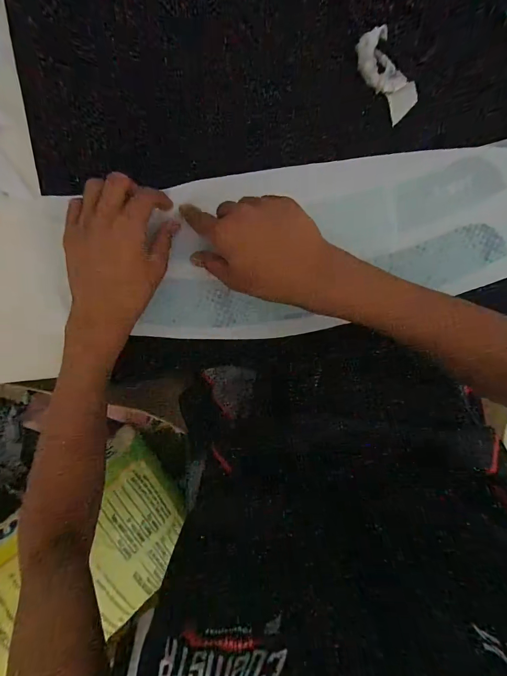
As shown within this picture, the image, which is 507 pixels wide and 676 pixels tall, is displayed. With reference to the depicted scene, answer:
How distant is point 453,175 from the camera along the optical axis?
337 millimetres

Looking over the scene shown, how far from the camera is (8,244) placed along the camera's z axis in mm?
465

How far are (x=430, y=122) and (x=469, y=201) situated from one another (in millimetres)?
115

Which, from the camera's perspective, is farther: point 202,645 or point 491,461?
point 491,461

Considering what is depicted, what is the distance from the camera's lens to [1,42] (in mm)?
322

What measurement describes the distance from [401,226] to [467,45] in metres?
0.200

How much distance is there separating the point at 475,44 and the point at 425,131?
81 mm

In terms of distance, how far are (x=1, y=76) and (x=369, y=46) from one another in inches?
13.84

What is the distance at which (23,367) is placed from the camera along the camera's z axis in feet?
1.772

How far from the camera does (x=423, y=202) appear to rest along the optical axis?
33.7 cm

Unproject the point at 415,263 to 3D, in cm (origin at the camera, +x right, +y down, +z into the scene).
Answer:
(16.9, -7.8, 34.7)

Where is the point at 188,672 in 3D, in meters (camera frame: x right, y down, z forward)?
(-0.033, 0.172, 0.170)

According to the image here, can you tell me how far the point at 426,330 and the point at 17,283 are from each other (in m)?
0.552

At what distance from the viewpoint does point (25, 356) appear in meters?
0.538

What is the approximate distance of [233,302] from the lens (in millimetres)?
350

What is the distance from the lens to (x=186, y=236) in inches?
13.02

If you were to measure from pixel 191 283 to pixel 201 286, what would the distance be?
0.40 inches

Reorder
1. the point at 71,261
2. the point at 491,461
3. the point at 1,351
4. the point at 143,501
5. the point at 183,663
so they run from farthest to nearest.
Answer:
1. the point at 143,501
2. the point at 1,351
3. the point at 71,261
4. the point at 491,461
5. the point at 183,663

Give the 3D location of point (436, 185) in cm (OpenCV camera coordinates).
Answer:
(18.6, -15.5, 33.6)

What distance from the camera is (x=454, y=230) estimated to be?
1.120ft

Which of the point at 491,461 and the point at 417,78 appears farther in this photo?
the point at 417,78

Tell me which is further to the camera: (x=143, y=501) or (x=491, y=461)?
(x=143, y=501)

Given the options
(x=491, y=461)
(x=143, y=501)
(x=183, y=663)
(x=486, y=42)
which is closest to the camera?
(x=183, y=663)
